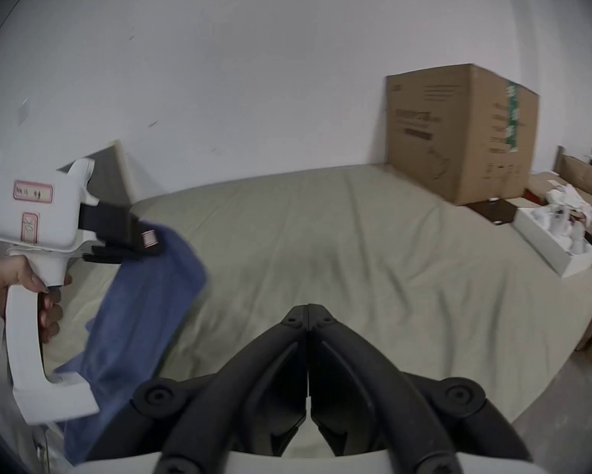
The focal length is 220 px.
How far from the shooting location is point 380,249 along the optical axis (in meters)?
0.482

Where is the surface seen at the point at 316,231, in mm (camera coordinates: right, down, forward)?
(54, -14, 580)

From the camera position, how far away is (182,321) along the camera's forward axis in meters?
0.365

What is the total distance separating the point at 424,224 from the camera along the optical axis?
21.51 inches

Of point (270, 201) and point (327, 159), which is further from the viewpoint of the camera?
point (327, 159)

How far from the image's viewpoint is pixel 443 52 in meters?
0.735

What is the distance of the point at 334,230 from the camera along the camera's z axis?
0.574 m

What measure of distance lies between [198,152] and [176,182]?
22.0 cm

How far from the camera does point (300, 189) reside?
2.823ft

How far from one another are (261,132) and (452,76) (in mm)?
881

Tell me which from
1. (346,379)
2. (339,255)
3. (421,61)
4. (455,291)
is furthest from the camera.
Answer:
(421,61)

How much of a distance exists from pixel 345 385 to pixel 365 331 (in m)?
0.286

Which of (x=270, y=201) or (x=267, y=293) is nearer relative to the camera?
(x=267, y=293)

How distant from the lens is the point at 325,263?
1.531ft

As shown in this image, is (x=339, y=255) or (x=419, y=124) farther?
(x=419, y=124)

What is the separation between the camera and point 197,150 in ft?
3.266

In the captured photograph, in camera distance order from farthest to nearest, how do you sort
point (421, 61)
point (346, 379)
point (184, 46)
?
point (421, 61), point (184, 46), point (346, 379)

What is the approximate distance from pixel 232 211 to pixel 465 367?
0.772 m

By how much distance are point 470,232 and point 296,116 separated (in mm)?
908

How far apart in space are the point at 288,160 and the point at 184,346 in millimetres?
975

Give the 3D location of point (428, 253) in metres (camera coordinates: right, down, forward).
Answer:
(0.310, 0.043, 0.445)

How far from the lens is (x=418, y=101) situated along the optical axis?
0.696m

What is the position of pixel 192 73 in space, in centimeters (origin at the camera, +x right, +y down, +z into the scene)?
(-52.5, -78.5, 77.7)
